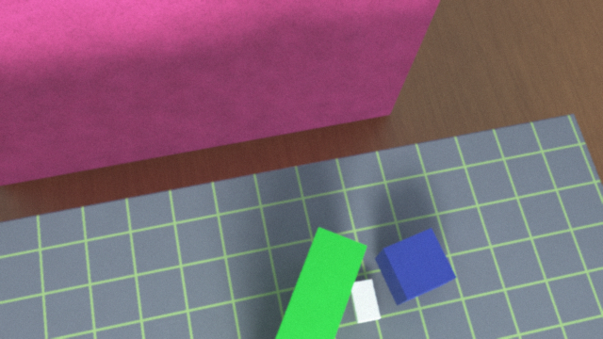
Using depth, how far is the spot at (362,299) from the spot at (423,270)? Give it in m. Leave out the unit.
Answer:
0.072
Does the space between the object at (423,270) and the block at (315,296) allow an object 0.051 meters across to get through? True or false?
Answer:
False
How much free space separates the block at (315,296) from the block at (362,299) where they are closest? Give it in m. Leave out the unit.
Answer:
0.006
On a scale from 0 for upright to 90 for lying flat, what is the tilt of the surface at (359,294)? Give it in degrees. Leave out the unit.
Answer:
90
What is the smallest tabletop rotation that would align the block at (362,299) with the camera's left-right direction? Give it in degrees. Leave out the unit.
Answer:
79
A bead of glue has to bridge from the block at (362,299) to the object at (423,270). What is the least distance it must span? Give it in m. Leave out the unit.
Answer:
0.015
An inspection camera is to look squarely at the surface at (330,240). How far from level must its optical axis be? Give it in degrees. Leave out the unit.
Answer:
90
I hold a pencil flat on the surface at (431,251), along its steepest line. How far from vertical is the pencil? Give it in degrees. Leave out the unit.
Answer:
90
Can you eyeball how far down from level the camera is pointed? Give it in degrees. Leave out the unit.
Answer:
71
